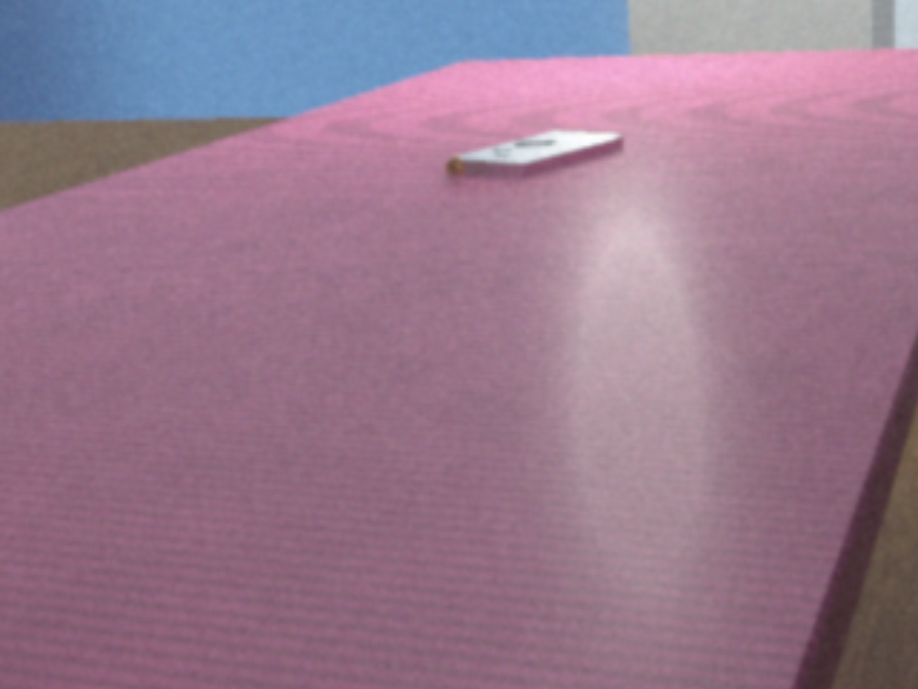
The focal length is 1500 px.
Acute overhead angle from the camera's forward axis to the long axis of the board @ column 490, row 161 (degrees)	43 deg
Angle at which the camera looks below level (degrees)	16 deg
